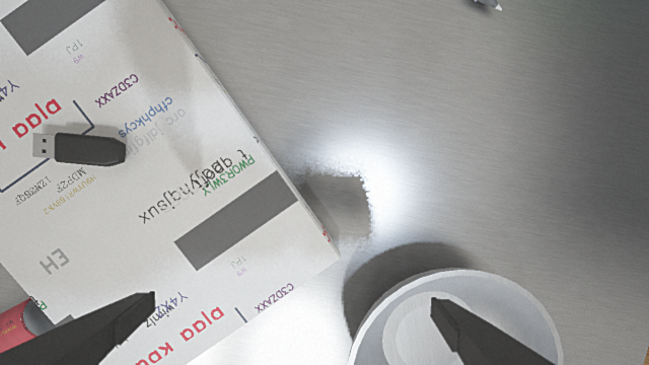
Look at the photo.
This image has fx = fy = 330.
**I'd like the distance from the camera to the spot at [55, 233]. [centimeters] A rough figure will do.**
18

**the bowl @ [420, 337] further than 10 centimeters from cam**
yep

**Give me the depth of the battery @ [22, 324]. [centimeters] A rough figure will do.**
17

**What distance separates the USB stick @ [79, 149] from the camera (centimeters)? A rough figure will do.**
16

**camera distance: the spot at [415, 298] less than the spot at [186, 107]?**
nope

